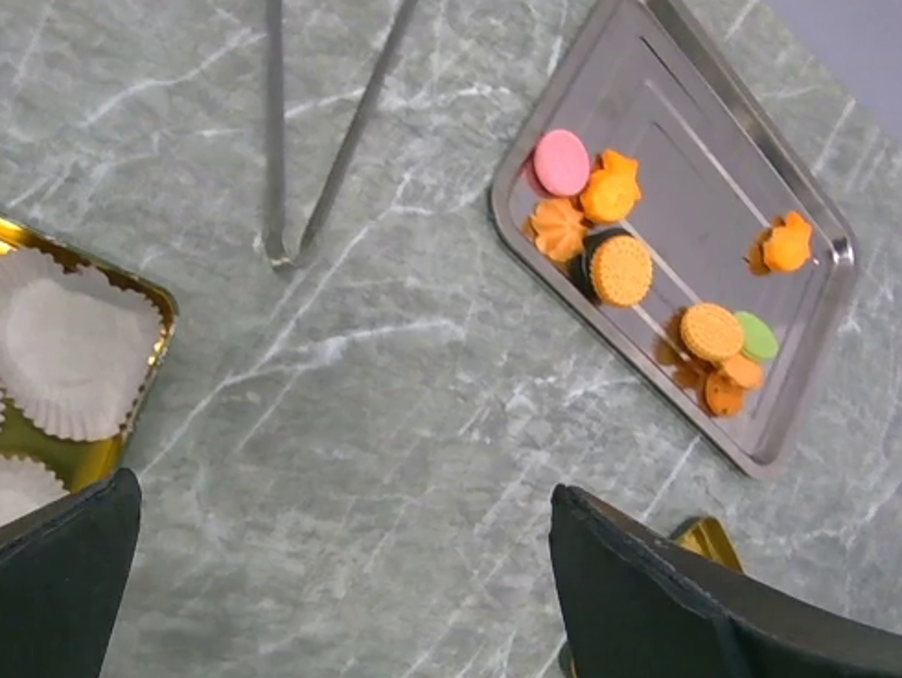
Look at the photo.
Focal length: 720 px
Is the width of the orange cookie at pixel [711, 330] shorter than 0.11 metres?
Yes

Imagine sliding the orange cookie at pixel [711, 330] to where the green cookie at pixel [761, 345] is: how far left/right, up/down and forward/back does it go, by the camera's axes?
0.047 metres to the right, then 0.009 metres down, then 0.018 metres forward

